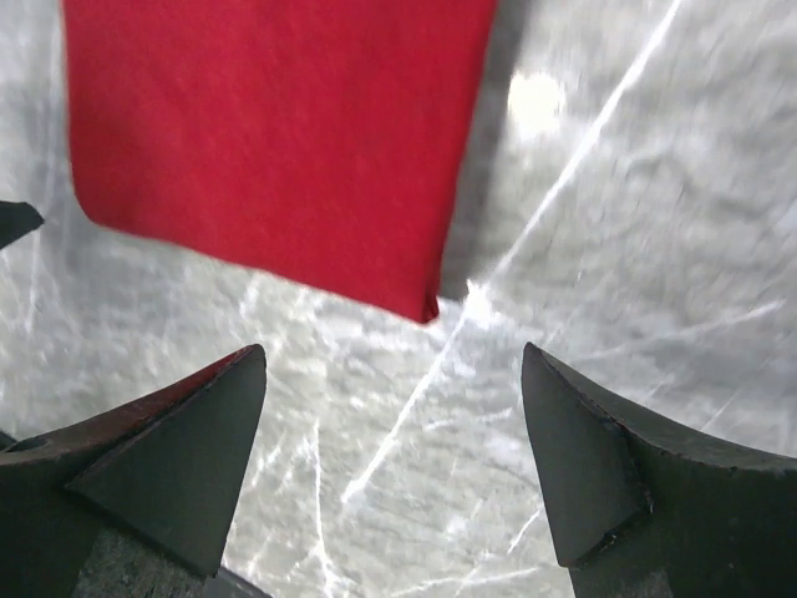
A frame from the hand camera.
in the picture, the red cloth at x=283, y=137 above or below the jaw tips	Above.
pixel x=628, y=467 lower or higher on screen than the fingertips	Lower.
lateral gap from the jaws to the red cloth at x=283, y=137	4.6 centimeters to the left.
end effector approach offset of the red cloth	9.4 centimeters.
